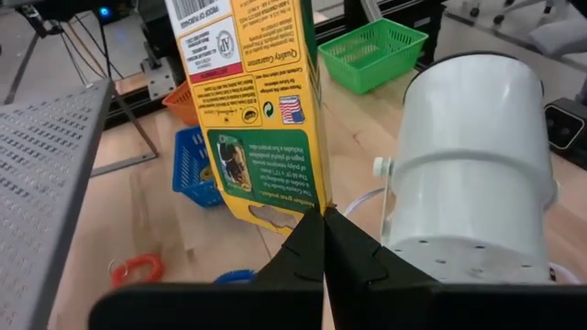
Tell me the distance from the viewpoint to the hang-hole cut-out located at (272, 216). Give it in millimetres. No need to be exact.
133 mm

Tell me the distance from the viewpoint to the spot at (204, 191). Give it in millimetres. No need to be exact.
349 mm

Tell me the distance from the viewpoint to the spot at (481, 193). Give it in millimetres. No need to be exact.
172 mm

Tell me the distance from the viewpoint to the spot at (563, 27). Give it in millimetres. No need to be exact.
615 mm

Tell me the distance from the viewpoint to the spot at (13, 86). Give it in millimetres. No need to be exact.
2670 mm

